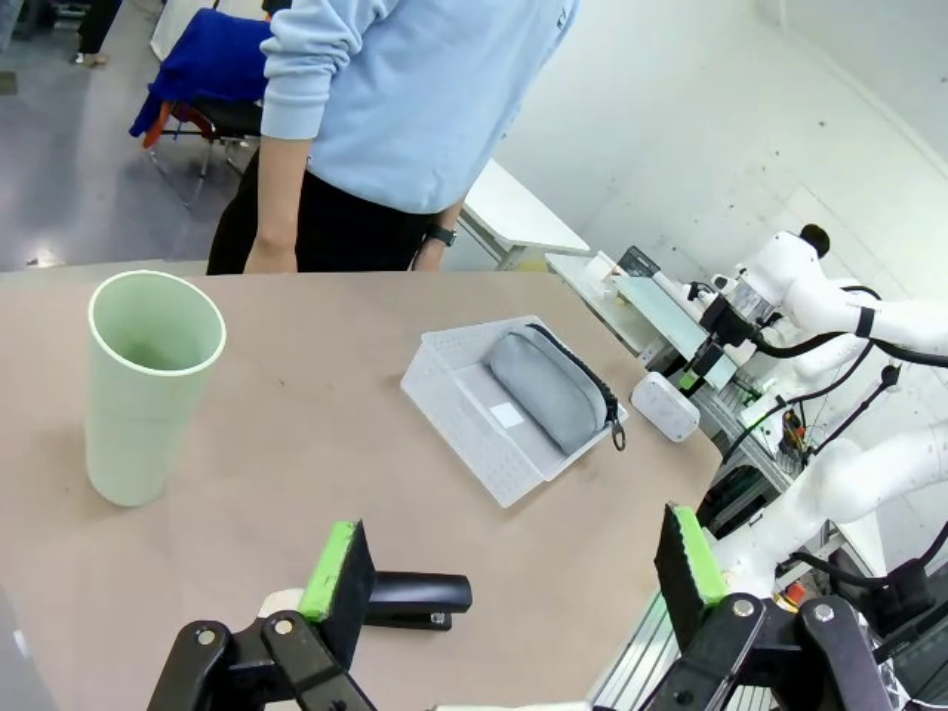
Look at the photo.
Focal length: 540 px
Checking the white basket against the cup, the one with less depth is the cup.
The true length of the grey pouch, not its pixel size, is 18.5 cm.
The estimated width of the grey pouch is 10.0 cm.
The grey pouch is at a depth of 72.2 cm.
